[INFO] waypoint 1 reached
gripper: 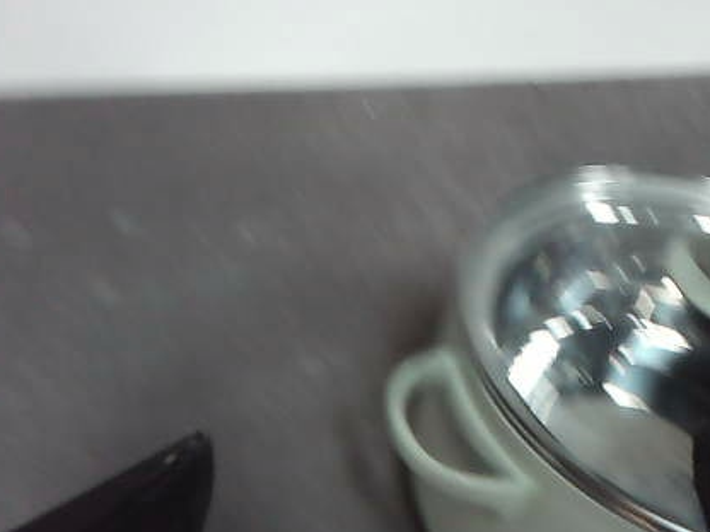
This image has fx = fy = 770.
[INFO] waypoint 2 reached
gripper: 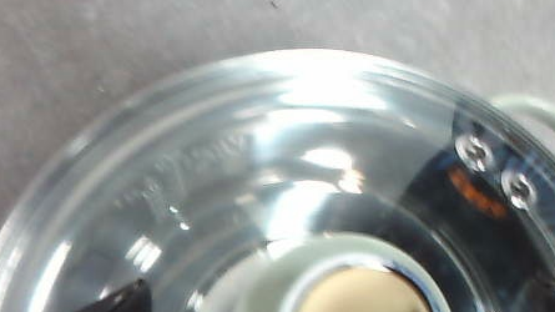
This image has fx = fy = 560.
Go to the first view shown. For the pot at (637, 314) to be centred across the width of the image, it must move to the left.
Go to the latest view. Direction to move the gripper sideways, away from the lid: right.
